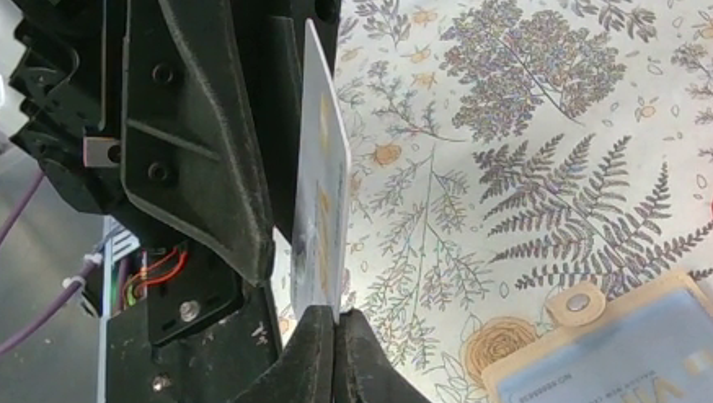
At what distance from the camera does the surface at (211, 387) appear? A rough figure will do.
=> around 41 centimetres
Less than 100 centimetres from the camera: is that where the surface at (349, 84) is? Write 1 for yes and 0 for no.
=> 1
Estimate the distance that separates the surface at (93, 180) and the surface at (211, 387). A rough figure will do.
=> around 14 centimetres
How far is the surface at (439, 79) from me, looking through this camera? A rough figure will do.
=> around 50 centimetres
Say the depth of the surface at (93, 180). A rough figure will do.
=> around 42 centimetres
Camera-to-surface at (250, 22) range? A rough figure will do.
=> around 21 centimetres
